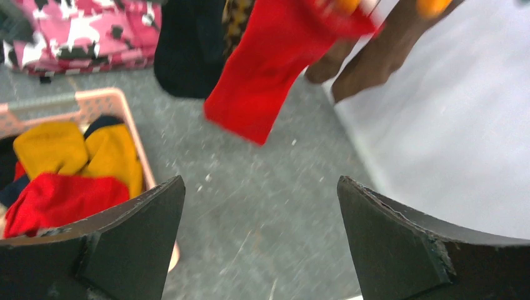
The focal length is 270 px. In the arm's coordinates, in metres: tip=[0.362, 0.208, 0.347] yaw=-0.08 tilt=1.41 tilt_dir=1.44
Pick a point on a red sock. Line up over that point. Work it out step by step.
Red sock: at (289, 35)
Where the gripper would land: (196, 260)
Gap right in the picture ≈ 0.013 m
Gap up in the picture ≈ 0.098 m
Picture right, in the arm's axes = (cos(yaw), sin(yaw)) = (cos(-0.08), sin(-0.08)) = (0.997, -0.080)
Picture up, in the arm's axes = (-sin(yaw), cos(yaw)) = (0.080, 0.997)
Move = gap right × picture right + gap up × picture up = 0.013 × (0.997, -0.080) + 0.098 × (0.080, 0.997) = (0.021, 0.097) m
New position = tip + move = (0.362, 0.208) + (0.021, 0.097) = (0.383, 0.305) m
Distance to move = √(0.021² + 0.097²) = 0.099 m
Lined up to begin with (within 0.02 m)? 0.099 ≥ 0.02, so no
